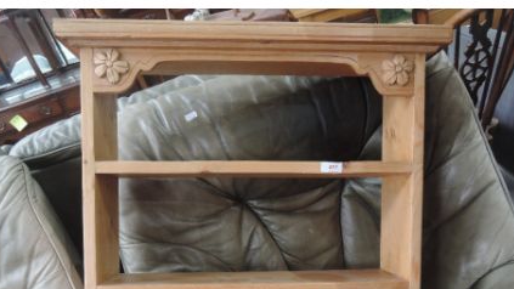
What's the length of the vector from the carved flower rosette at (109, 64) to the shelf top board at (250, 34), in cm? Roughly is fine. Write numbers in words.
Twenty-three centimetres
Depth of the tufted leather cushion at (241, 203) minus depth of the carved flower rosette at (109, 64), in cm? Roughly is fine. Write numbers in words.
Twenty-seven centimetres
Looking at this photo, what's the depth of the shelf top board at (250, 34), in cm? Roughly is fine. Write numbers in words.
Eighty-one centimetres
